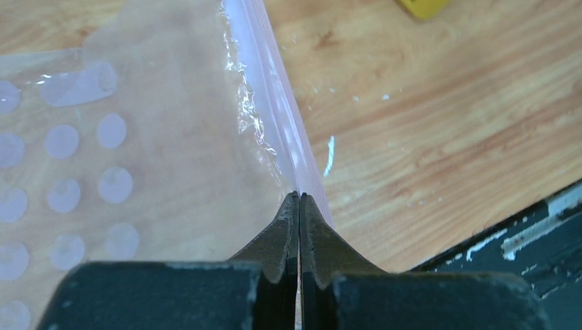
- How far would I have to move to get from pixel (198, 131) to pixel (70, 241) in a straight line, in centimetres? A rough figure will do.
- 12 centimetres.
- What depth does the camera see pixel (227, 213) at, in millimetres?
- 257 millimetres.
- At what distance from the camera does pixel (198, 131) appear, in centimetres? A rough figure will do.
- 26 centimetres.
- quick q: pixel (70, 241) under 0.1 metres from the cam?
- No.
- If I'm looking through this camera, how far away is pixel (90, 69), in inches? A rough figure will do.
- 10 inches.
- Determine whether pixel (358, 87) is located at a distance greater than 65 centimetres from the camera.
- No.
